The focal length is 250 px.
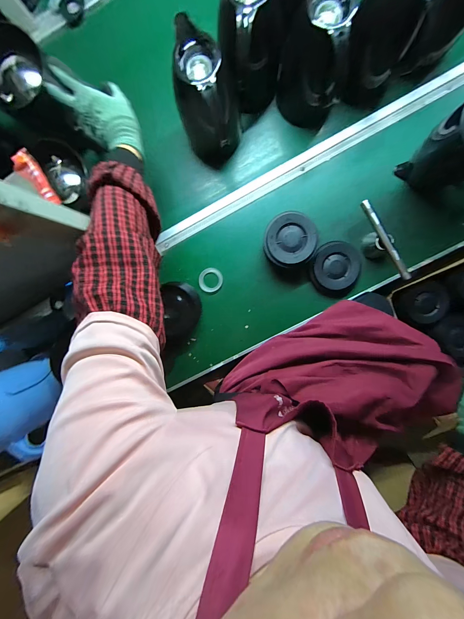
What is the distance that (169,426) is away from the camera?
222mm

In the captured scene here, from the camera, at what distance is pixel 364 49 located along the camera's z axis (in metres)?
0.46

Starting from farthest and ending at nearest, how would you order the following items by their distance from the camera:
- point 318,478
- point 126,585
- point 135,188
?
point 135,188
point 318,478
point 126,585

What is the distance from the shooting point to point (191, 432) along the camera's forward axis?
22.8 centimetres

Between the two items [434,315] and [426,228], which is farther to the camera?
[434,315]

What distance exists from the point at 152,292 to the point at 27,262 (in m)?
0.33

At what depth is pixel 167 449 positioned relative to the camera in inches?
7.85

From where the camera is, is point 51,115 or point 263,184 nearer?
point 51,115

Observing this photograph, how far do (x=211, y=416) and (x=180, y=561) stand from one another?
0.415 feet

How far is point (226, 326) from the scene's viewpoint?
0.64 metres

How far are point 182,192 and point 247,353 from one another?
0.44 meters

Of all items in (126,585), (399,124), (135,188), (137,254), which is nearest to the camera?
(126,585)

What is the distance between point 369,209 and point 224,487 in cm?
58.0

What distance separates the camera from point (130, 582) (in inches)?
5.53

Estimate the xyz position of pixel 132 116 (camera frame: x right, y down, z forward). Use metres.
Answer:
(-0.162, -0.313, 0.422)

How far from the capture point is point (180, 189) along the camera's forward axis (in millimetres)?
631

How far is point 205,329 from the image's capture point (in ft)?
2.11

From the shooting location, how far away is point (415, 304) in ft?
2.11

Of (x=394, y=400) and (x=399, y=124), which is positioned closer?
(x=394, y=400)

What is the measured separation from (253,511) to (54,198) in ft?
1.33

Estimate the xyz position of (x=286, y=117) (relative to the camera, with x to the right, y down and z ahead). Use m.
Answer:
(0.125, -0.436, 0.574)

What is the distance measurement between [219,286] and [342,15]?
509 mm

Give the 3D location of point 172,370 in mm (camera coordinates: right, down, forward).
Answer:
(-156, 163, 644)
